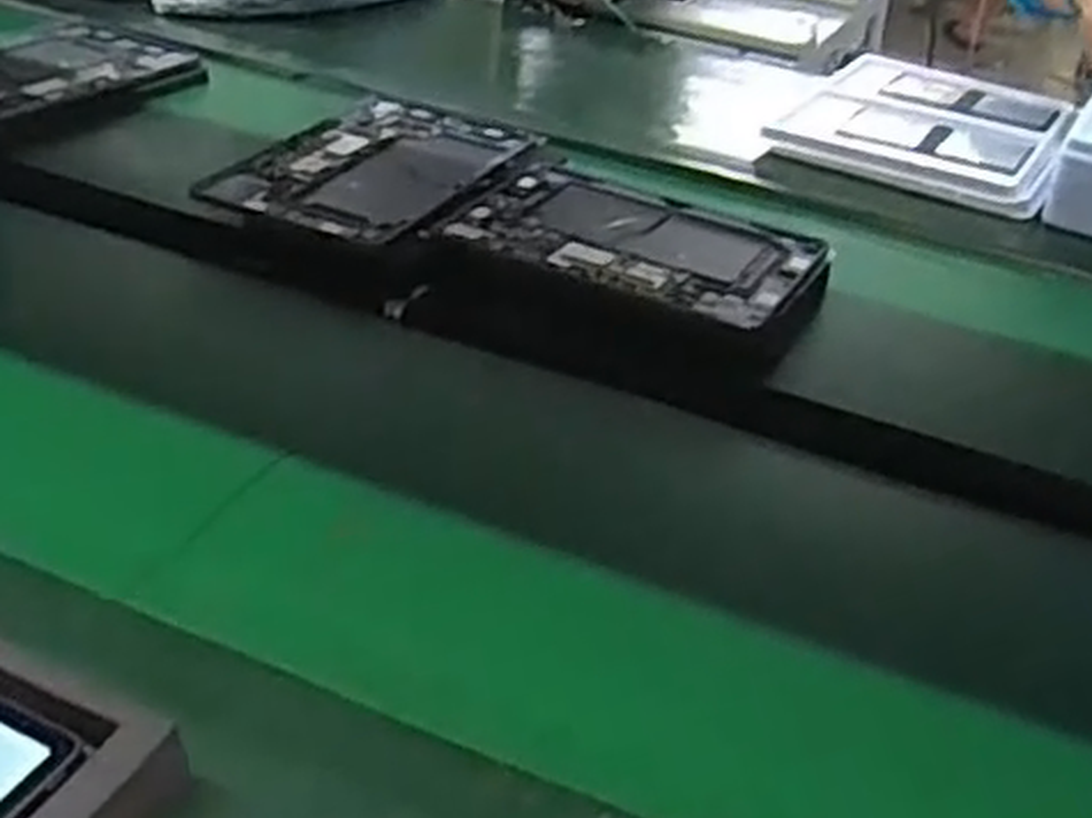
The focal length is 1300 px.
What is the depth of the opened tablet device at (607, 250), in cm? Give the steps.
Edges: (463, 205), (820, 298)
Physical span ≈ 27.8 cm
Span in the image = √((820 - 463)² + (298 - 205)²) = 369 px
Distance = focal length · physical span / span in the image = 1300 · 27.8 / 369 = 97.9 cm
